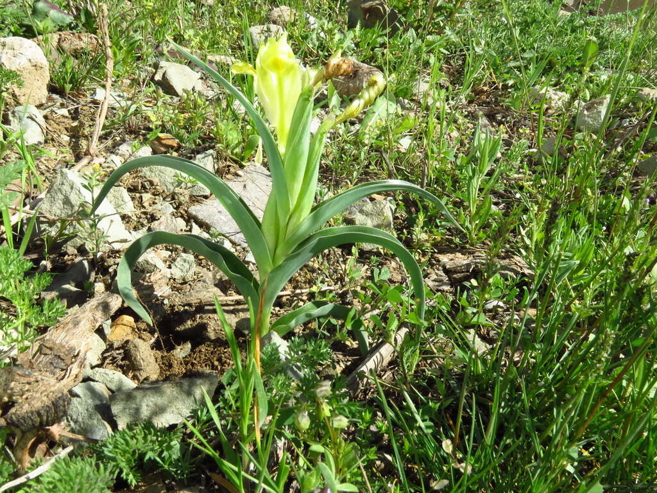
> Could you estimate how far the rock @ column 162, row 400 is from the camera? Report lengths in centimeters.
59.5
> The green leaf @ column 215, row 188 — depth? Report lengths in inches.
24.2
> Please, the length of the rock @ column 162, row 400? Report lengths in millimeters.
83
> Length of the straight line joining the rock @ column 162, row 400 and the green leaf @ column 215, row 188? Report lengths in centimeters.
17.1
